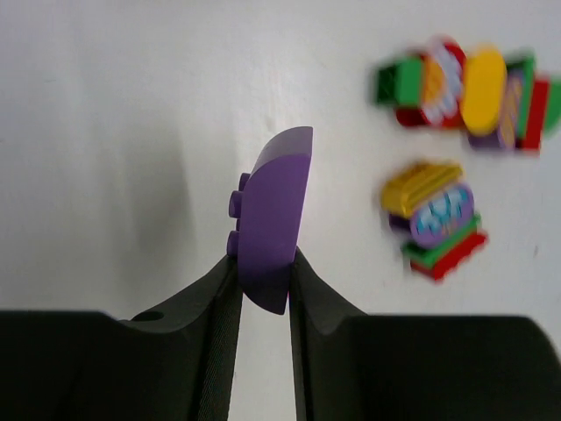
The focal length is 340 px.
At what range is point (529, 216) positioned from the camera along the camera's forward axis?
0.34 m

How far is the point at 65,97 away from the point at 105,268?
0.378ft

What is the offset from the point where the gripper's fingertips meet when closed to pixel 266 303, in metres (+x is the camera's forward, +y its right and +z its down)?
(-0.022, 0.001, 0.016)

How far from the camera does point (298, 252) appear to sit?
0.14 m

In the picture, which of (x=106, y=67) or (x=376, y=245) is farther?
(x=376, y=245)

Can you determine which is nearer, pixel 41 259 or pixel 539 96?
pixel 41 259

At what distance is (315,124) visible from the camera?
10.38 inches

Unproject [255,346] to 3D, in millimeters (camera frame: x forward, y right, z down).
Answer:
(284, -21, 108)

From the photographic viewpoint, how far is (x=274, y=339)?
288mm

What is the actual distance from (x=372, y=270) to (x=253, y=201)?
0.716ft

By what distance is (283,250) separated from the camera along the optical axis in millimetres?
117

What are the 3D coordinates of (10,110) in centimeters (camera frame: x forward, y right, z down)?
(20.8, -16.6, -6.4)

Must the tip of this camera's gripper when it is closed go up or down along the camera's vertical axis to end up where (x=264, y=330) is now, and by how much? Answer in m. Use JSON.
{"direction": "down", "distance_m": 0.078}

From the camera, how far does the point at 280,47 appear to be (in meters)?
0.25

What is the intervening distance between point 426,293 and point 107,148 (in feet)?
0.97

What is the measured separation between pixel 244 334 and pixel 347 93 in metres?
0.21

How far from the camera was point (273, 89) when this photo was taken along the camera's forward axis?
9.83 inches

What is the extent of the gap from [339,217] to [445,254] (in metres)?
0.09

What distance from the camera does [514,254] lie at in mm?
349

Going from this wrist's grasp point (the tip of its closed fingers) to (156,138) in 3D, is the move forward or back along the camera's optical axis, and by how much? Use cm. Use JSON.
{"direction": "forward", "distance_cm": 8.4}

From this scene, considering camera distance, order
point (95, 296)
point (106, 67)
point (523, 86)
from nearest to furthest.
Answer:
point (106, 67) → point (95, 296) → point (523, 86)

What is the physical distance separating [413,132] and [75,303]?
0.958ft

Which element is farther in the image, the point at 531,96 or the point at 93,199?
the point at 531,96

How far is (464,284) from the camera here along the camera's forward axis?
1.105ft

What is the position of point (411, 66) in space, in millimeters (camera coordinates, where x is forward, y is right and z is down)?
(244, 94, -107)

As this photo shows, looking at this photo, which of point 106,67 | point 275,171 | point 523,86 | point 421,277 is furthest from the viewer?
point 421,277

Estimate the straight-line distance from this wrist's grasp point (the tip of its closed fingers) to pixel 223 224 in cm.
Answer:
11.5
